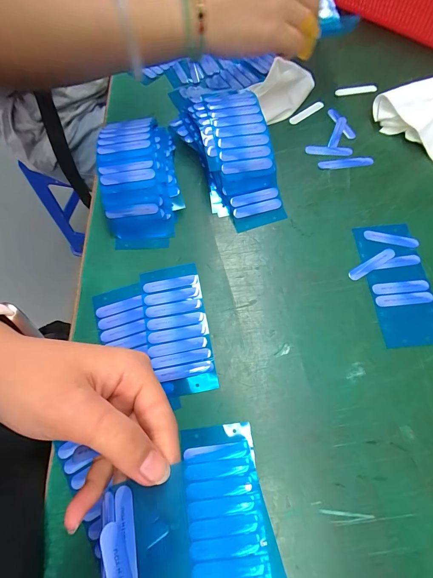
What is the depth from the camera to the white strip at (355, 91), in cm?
37.3
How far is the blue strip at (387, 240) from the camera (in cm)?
29.4
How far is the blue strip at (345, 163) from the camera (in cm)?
33.1
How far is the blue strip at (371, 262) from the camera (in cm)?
28.4
